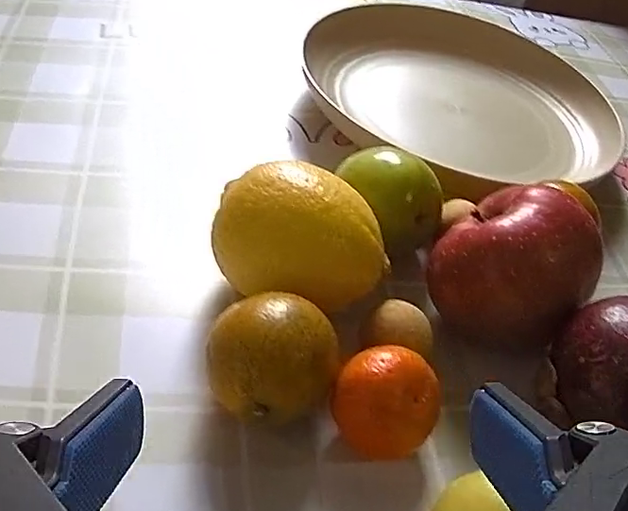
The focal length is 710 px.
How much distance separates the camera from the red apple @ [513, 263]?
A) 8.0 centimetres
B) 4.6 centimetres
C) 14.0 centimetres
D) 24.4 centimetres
D
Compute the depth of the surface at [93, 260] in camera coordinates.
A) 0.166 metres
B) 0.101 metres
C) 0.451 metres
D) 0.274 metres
D
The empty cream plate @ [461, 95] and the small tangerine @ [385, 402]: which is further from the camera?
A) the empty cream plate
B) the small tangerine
A
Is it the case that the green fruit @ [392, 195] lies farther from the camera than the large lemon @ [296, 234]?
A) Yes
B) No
A
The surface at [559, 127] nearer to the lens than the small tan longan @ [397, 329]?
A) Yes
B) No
B
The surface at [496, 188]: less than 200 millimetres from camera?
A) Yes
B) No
B
